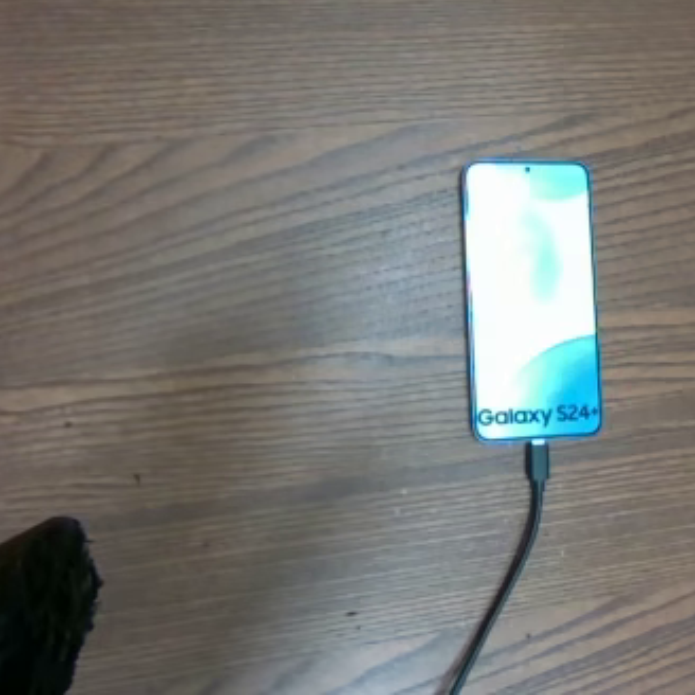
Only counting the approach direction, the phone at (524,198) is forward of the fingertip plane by 31.7 cm.
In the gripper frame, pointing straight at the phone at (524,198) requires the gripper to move down.
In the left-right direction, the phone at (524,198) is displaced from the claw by 5.4 cm to the right.
